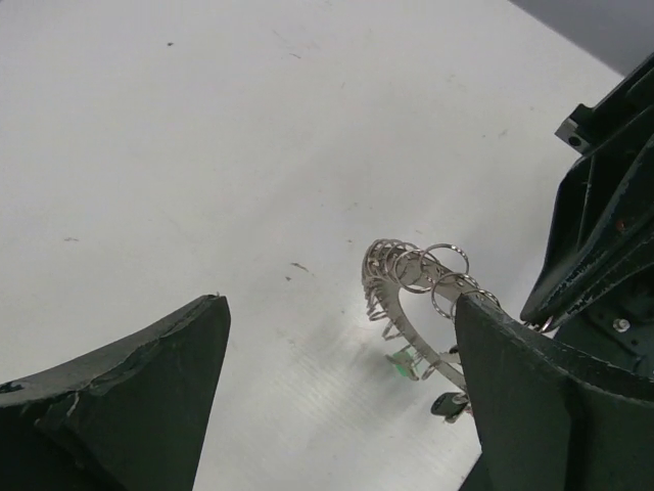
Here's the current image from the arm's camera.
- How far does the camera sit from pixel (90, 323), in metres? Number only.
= 0.379
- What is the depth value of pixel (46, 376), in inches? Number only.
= 3.2
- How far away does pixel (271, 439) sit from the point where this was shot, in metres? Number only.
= 0.361
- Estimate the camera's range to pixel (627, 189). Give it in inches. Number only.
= 6.1
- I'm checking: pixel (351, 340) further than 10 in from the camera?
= Yes
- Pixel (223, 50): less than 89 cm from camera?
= Yes
